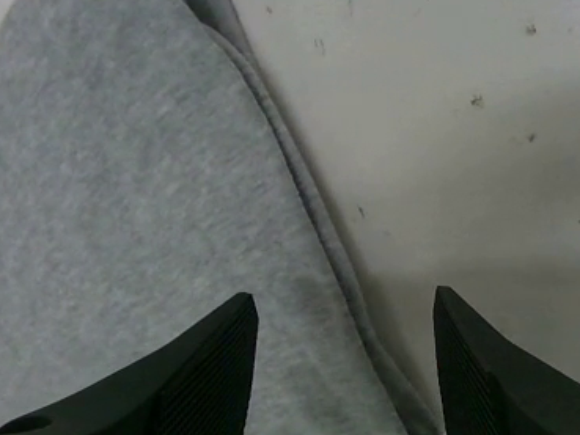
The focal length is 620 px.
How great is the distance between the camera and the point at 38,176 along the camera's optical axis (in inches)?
9.41

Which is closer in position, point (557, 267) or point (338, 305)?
point (557, 267)

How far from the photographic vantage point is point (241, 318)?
131 millimetres

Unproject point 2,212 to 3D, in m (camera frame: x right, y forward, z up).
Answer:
(-0.116, 0.265, 0.002)

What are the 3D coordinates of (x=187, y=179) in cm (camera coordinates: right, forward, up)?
(-3.1, 19.9, 1.2)

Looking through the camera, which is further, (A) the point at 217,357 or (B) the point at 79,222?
(B) the point at 79,222

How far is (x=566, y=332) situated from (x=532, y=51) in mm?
64

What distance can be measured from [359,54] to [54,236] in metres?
0.156

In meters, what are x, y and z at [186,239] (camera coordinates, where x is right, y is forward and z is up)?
(-0.034, 0.210, -0.007)

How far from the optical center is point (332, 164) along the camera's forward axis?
167mm

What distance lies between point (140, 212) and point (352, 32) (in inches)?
4.09

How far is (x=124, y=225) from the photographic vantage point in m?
0.228

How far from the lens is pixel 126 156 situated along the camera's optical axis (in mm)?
211

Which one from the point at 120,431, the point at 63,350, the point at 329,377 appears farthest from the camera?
the point at 63,350

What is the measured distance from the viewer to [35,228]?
0.260 m

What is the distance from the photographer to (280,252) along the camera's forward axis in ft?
0.604

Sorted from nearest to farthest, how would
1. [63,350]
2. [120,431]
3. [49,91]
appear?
1. [120,431]
2. [49,91]
3. [63,350]

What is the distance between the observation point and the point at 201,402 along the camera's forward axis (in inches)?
3.96

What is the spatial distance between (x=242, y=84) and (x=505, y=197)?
0.078 meters

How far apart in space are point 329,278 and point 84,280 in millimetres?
121

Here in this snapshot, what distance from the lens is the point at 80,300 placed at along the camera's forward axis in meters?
0.257

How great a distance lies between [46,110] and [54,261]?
2.71 inches
